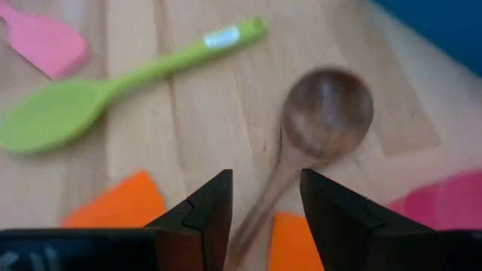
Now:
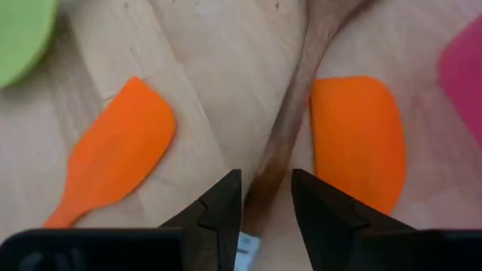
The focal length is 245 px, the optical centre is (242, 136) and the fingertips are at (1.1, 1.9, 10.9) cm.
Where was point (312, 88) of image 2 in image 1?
[275, 217]
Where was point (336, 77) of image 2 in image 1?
[292, 212]
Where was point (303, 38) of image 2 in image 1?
[271, 177]
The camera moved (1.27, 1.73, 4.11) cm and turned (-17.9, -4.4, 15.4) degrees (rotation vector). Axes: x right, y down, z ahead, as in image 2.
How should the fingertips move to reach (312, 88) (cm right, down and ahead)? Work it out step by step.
Same point in image 1: (275, 217)
Lens distortion: small
With the camera's turn undone = (275, 217) rotated by (17.9, 4.4, -15.4) degrees = (302, 126)
Shift in y = 126 - 88 = 38 px
Pixels from centre = 126 - 136 = -10 px
Depth = (focal length * move down - pixels from centre * move ahead) / shift = (245 * 1.73 - (-10) * 4.11) / 38 = (423.85 - (-41.1)) / 38 = 464.95 / 38 = 12.2 cm
Right of the camera = (x - centre x) * depth / focal length = (312 - 242) * 12.2 / 245 = 3.5 cm
Down from the camera = (y - centre y) * depth / focal length = (88 - 136) * 12.2 / 245 = -2.4 cm
From the fingertips = (right, down, depth) - fingertips = (3.5, -2.4, 12.2) - (1.1, 1.9, 10.9) = (2.4, -4.3, 1.3) cm
If I closed now, would that point be between the fingertips? no
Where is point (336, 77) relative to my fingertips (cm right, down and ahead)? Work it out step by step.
Same point in image 1: (292, 212)
Lens distortion: small
With the camera's turn undone = (292, 212) rotated by (17.9, 4.4, -15.4) degrees = (318, 117)
Shift in y = 117 - 77 = 40 px
Pixels from centre = 117 - 136 = -19 px
Depth = (focal length * move down - pixels from centre * move ahead) / shift = (245 * 1.73 - (-19) * 4.11) / 40 = (423.85 - (-78.09)) / 40 = 501.94 / 40 = 12.5 cm
Right of the camera = (x - centre x) * depth / focal length = (336 - 242) * 12.5 / 245 = 4.8 cm
Down from the camera = (y - centre y) * depth / focal length = (77 - 136) * 12.5 / 245 = -3.0 cm
From the fingertips = (right, down, depth) - fingertips = (4.8, -3.0, 12.5) - (1.1, 1.9, 10.9) = (3.7, -4.9, 1.6) cm
If I closed now, would that point be between the fingertips? no
